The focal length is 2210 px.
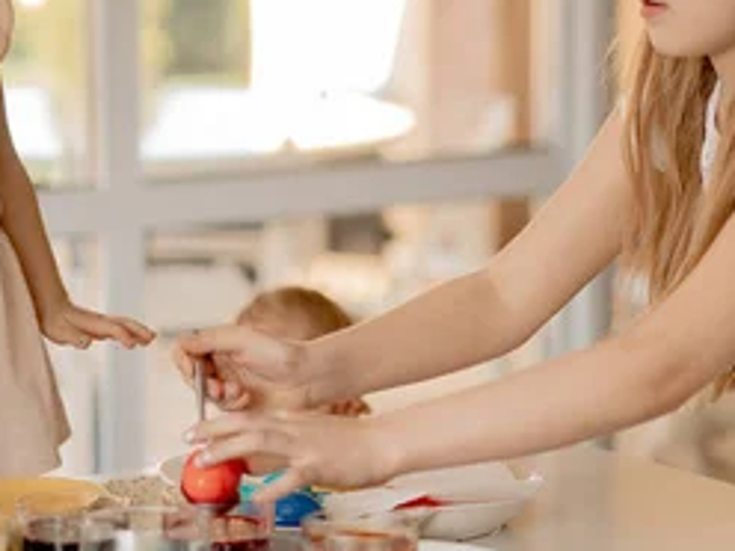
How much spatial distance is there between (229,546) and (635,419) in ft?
1.48

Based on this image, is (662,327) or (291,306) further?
(291,306)

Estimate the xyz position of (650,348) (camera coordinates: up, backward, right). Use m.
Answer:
(-0.06, -1.79, 0.22)

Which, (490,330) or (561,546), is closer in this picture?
(561,546)

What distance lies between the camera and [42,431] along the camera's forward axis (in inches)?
98.3

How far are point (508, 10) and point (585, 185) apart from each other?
2.10m

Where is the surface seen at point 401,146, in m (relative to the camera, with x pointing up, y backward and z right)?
(0.24, -4.10, 0.06)

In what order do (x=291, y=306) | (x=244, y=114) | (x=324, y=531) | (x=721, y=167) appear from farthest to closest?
(x=244, y=114)
(x=291, y=306)
(x=721, y=167)
(x=324, y=531)

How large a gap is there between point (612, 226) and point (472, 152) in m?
2.04

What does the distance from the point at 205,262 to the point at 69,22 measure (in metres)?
0.49

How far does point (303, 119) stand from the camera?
3.98 m

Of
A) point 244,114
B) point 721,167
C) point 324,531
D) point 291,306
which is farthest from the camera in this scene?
point 244,114

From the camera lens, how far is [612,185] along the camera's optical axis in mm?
2154

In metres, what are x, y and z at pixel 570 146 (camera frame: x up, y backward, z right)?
(0.25, -4.28, 0.39)

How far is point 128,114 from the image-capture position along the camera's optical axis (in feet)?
12.2

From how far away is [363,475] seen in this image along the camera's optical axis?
1726 mm

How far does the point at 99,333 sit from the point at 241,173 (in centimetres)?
151

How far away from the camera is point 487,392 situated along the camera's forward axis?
5.88 ft

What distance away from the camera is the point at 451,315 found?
2.20m

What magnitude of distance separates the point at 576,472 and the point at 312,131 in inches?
76.9

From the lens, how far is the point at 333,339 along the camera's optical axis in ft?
6.94

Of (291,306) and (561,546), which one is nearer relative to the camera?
(561,546)

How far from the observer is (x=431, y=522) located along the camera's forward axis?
1.81 meters
